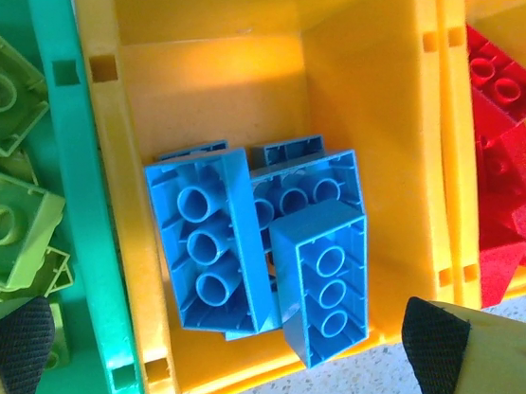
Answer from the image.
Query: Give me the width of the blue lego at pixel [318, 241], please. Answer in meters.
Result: 0.035 meters
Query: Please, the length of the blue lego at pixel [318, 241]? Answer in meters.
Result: 0.064 meters
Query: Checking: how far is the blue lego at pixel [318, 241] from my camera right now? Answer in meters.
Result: 0.139 meters
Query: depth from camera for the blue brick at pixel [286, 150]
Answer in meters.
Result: 0.173 meters
